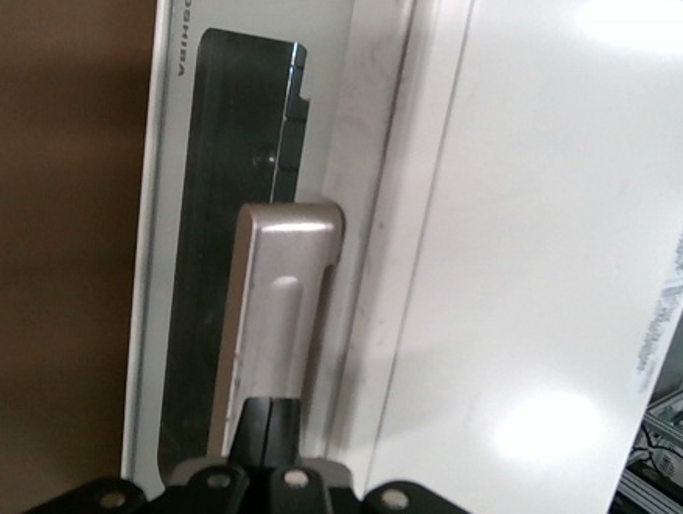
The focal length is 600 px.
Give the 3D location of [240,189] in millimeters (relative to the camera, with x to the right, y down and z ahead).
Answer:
(-37, -25, 219)

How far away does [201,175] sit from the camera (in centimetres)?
24.9

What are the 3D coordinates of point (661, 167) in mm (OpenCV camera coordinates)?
(119, -33, 224)

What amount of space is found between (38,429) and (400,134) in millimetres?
298

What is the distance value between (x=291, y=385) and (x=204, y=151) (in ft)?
0.377

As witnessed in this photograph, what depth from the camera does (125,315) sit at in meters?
0.346

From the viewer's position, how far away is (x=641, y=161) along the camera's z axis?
0.213 metres

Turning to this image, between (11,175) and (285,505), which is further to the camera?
(11,175)

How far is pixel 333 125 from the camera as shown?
167 millimetres

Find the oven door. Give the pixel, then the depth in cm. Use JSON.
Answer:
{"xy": [266, 170], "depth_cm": 20.2}

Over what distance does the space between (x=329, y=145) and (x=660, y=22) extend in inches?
4.51

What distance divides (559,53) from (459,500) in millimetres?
157

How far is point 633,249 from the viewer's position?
0.766 feet

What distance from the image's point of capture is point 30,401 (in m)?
0.330

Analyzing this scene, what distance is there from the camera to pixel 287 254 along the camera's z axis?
0.517ft

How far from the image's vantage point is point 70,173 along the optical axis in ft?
0.980

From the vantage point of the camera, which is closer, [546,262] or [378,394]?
[378,394]

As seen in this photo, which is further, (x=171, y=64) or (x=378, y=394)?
(x=171, y=64)

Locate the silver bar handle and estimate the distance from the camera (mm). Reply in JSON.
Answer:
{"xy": [273, 324], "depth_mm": 163}
